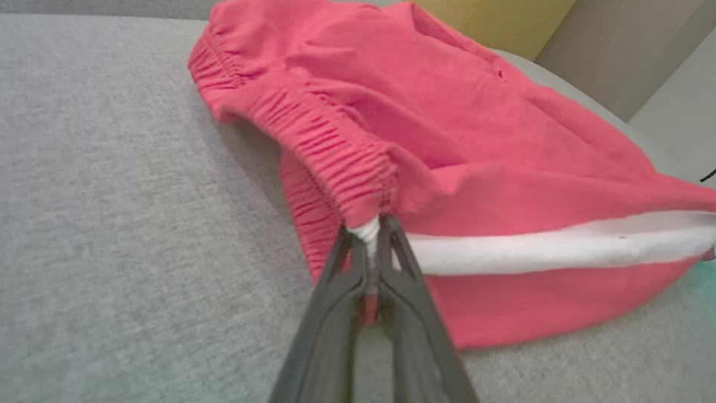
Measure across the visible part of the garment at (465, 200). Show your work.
True span ≈ 23.1 cm
Edge pixels: (198, 41), (639, 304)
Span in pixels = √((639 − 198)² + (304 − 41)²) = 513 px
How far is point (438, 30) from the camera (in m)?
0.26
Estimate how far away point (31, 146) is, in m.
0.12
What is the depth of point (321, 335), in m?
0.07
